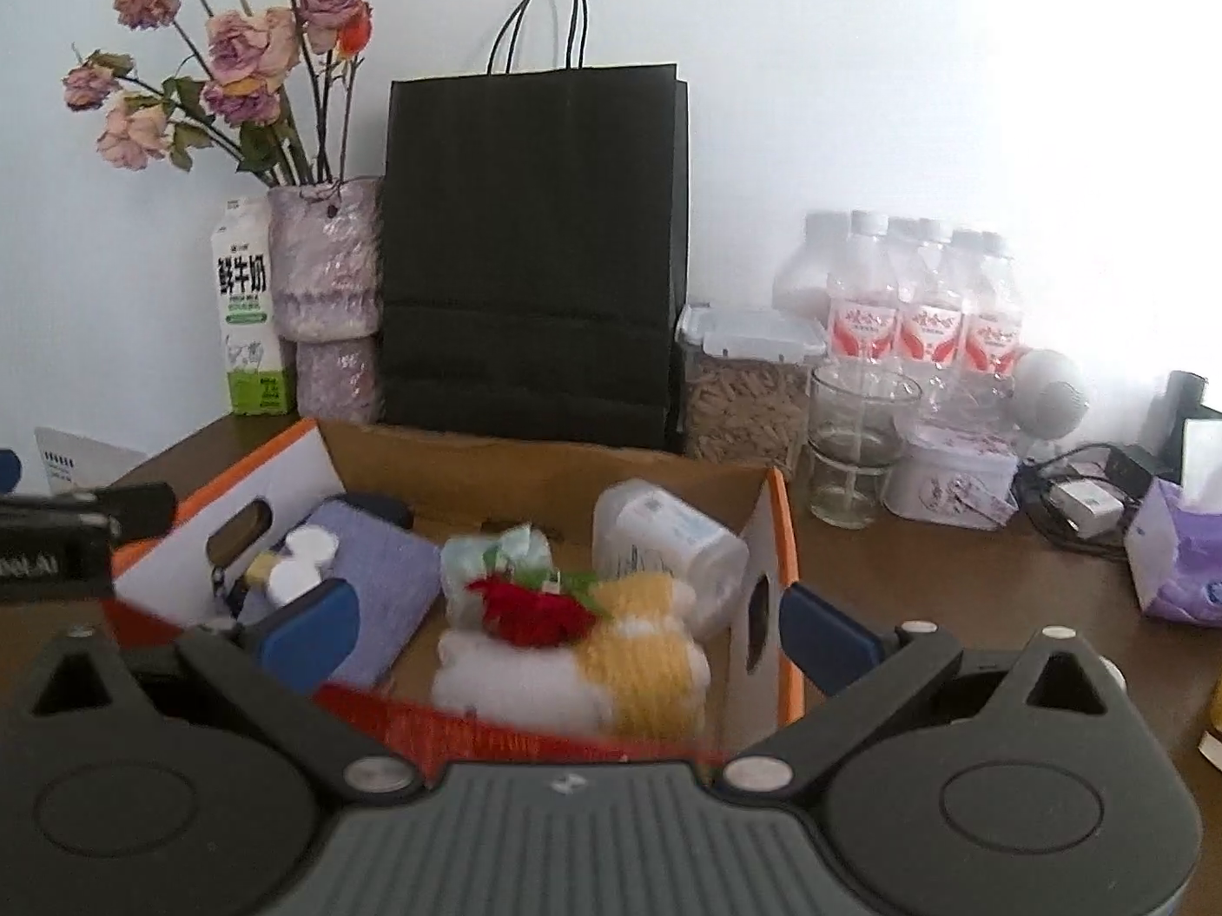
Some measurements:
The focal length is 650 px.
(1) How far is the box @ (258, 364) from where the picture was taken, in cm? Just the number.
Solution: 63.1
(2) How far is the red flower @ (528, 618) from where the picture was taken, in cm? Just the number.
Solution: 27.4
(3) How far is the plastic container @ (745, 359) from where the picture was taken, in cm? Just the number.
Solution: 48.1
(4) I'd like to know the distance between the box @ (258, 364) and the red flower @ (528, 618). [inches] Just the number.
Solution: 19.7
